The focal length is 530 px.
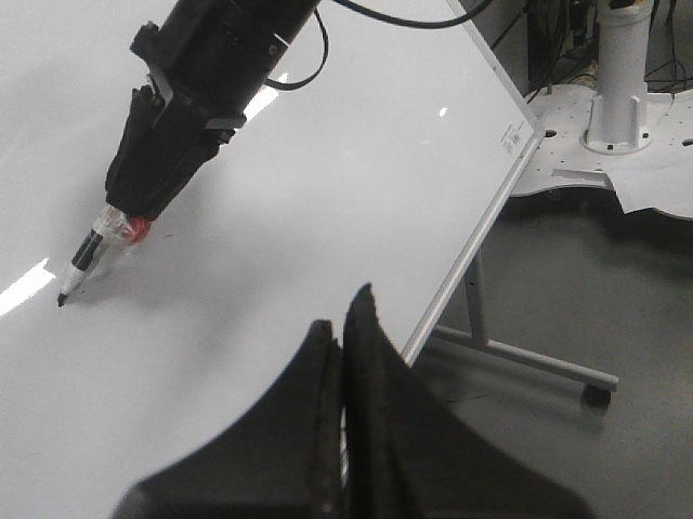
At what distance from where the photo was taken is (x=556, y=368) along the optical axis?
1245mm

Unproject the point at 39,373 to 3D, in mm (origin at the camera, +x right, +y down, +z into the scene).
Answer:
(-198, 89, 345)

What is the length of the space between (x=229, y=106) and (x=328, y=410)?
0.26 meters

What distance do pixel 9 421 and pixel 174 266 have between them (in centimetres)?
14.2

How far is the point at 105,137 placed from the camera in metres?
0.40

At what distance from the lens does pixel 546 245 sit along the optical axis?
65.78 inches

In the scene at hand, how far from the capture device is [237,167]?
45.3 cm

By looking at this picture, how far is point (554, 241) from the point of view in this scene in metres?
1.68

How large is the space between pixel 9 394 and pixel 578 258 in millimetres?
1554

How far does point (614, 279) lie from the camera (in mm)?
1505

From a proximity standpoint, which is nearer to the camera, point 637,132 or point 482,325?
point 482,325

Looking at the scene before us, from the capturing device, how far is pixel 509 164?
27.89 inches

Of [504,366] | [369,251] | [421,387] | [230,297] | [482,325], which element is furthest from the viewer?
[504,366]

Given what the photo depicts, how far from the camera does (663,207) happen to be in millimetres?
1482

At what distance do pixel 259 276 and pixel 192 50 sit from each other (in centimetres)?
20.6

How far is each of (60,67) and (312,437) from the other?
0.40 m

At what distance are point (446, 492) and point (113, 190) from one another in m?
0.32

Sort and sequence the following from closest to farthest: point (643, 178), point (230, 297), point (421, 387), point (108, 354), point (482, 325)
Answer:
point (421, 387) → point (108, 354) → point (230, 297) → point (482, 325) → point (643, 178)

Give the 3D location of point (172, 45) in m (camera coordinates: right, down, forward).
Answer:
(-0.096, -0.104, 0.292)

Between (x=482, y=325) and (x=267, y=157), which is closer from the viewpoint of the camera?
(x=267, y=157)

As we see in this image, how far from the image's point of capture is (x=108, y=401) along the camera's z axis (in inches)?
14.38

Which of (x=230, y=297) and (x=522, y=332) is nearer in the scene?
(x=230, y=297)

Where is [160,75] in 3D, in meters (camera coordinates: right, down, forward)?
(-0.104, -0.089, 0.297)
